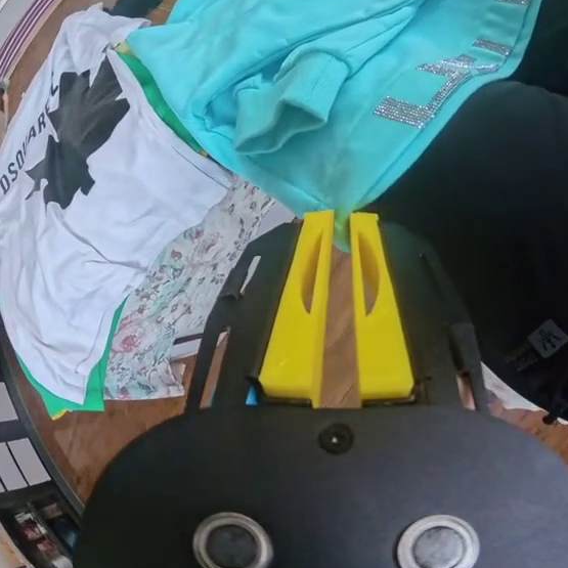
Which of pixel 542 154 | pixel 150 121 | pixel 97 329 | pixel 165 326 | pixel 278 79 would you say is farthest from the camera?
pixel 165 326

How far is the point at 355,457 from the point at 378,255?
0.207 feet

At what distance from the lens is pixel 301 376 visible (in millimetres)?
71

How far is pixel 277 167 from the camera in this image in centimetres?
25.8

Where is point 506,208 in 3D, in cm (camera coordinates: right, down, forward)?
(13.2, -4.0, 13.5)

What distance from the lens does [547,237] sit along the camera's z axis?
0.120 metres

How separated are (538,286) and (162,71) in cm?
43.5

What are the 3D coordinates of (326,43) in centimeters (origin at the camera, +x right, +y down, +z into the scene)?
(2.9, -20.7, 19.3)

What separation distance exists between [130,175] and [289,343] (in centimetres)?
32.7

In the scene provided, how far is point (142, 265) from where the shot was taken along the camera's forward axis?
418 millimetres

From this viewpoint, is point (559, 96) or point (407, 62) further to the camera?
point (407, 62)

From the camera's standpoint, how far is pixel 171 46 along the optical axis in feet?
0.992

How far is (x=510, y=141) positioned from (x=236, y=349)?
19.6 centimetres

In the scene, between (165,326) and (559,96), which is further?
(165,326)

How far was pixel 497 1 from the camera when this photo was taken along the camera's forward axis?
0.150m

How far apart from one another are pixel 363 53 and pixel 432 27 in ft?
0.402

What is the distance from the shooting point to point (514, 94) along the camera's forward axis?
13.7 cm

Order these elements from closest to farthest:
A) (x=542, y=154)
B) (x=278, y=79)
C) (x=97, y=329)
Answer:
(x=542, y=154) → (x=278, y=79) → (x=97, y=329)

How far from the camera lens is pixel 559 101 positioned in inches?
4.74

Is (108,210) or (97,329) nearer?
(108,210)

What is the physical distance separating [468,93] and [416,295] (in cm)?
18.0

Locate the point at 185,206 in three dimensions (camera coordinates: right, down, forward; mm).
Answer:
(-129, -94, 358)

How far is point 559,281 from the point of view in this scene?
118 millimetres
